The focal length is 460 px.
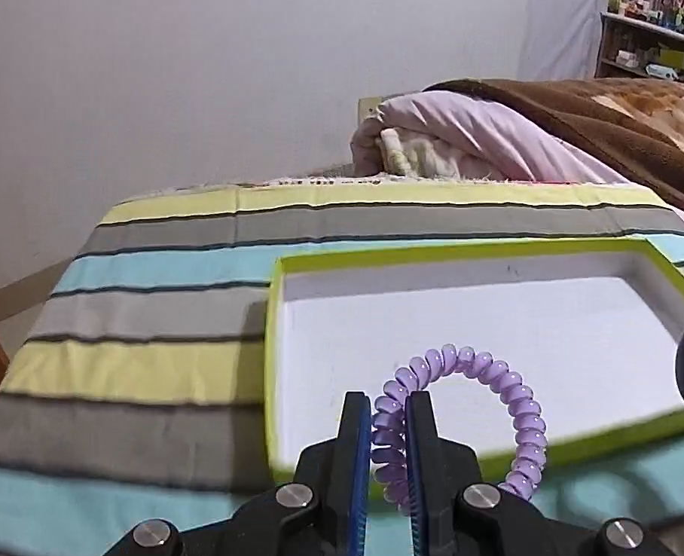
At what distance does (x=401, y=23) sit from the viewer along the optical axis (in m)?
1.342

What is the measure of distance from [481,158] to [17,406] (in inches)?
24.46

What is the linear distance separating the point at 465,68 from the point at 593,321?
5.151 feet

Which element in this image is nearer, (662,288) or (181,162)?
(662,288)

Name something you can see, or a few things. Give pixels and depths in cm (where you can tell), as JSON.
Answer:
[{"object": "striped cloth", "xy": [132, 377], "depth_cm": 25.2}, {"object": "glossy lilac spiral coil bracelet", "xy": [475, 407]}]

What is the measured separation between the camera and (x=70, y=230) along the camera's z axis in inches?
44.16

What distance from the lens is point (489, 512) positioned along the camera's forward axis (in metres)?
0.071

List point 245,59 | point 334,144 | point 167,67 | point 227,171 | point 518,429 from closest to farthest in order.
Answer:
1. point 518,429
2. point 167,67
3. point 245,59
4. point 227,171
5. point 334,144

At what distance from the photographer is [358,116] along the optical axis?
4.756 feet

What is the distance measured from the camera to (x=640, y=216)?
0.391m

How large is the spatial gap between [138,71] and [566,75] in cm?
192.4

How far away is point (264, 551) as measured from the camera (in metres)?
0.064

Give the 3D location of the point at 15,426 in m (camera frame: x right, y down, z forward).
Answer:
(-0.197, 0.085, 0.215)

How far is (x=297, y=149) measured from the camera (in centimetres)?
140.1

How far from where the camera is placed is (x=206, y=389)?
0.246m

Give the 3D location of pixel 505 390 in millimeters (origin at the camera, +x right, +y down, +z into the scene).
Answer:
(48, 34, 129)

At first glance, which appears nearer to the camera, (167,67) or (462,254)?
(462,254)

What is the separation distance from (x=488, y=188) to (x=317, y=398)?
289mm
